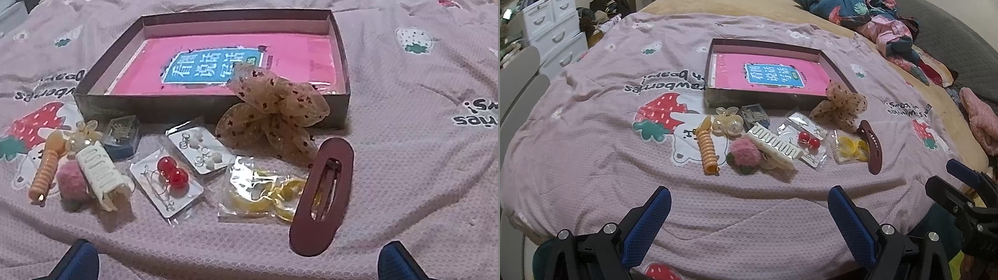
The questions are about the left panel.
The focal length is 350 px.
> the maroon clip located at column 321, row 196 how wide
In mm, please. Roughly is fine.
36 millimeters
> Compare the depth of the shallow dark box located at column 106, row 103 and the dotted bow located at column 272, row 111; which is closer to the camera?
The dotted bow
